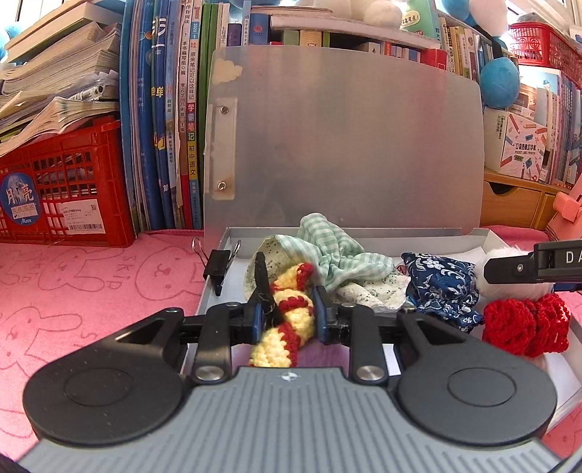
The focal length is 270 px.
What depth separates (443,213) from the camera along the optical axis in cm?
27.7

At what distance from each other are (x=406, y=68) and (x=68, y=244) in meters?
0.447

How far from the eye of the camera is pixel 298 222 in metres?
0.271

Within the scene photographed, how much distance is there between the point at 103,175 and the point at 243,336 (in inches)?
9.45

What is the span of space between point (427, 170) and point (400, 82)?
10.3 centimetres

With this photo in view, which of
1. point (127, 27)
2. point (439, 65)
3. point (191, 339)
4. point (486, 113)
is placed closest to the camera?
point (191, 339)

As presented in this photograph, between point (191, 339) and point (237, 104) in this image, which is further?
point (237, 104)

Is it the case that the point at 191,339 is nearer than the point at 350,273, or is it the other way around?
the point at 191,339

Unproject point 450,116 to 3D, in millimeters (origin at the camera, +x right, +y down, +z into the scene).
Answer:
(183, -129, 254)

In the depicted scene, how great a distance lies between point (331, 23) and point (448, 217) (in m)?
0.256

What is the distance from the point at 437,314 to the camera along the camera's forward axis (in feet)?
0.529

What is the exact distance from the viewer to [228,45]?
0.232 m

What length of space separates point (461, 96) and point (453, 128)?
44 millimetres

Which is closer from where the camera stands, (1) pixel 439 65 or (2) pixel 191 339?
(2) pixel 191 339

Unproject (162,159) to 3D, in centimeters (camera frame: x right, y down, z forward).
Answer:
(-13.2, -7.1, 25.2)

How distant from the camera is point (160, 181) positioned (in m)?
0.269

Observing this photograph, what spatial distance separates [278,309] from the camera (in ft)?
0.397

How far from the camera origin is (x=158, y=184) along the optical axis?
0.273 meters

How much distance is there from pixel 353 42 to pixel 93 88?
10.94 inches

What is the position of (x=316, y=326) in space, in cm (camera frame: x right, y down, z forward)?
(1.1, 4.3, 11.5)

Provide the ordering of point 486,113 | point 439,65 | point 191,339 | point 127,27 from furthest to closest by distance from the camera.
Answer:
1. point 486,113
2. point 439,65
3. point 127,27
4. point 191,339

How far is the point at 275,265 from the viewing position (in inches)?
6.80

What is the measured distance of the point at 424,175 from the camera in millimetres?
272
